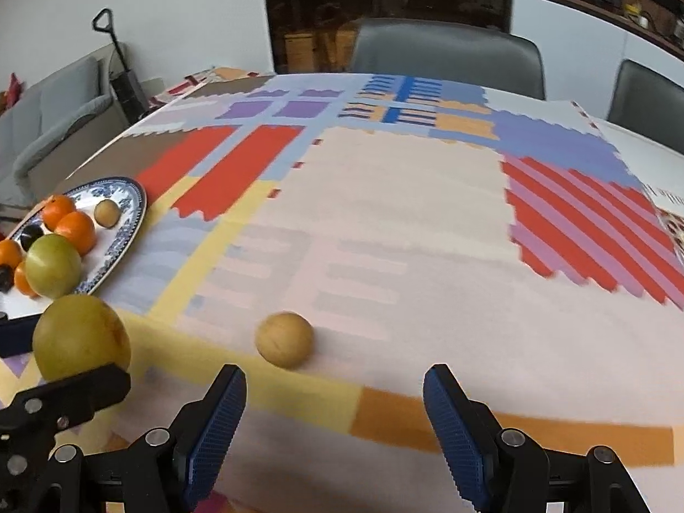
the small round brown fruit located at (285, 337) grasp width:
2.7 cm
straight-line distance the plate located at (122, 190) to the small round brown fruit located at (285, 337):
25.7 cm
